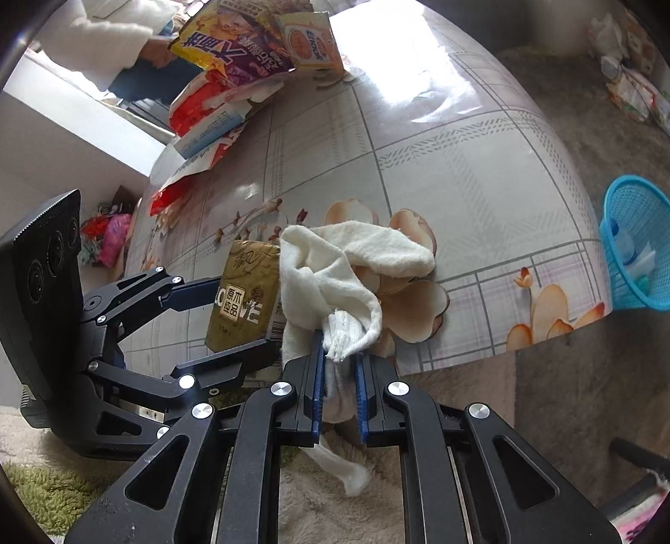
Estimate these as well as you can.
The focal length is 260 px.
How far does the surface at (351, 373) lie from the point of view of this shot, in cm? Maybe 9.0 cm.
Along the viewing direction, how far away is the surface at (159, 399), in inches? Maybe 2.7 in.
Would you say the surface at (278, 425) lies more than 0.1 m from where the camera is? No.
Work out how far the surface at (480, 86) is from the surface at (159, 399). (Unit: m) 0.233 m
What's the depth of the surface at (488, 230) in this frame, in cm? Depth: 9.4 cm.
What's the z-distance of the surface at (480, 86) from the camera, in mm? Estimated at 115 mm.
